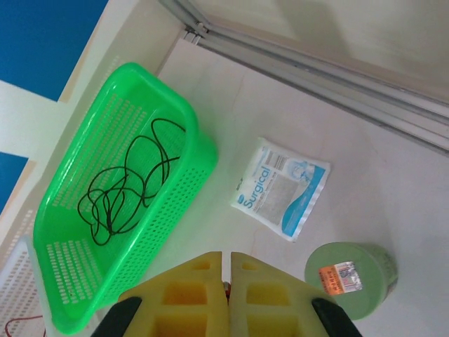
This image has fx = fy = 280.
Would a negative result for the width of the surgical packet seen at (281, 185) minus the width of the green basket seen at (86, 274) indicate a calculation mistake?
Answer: no
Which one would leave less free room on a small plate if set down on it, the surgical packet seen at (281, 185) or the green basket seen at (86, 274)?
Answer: the green basket
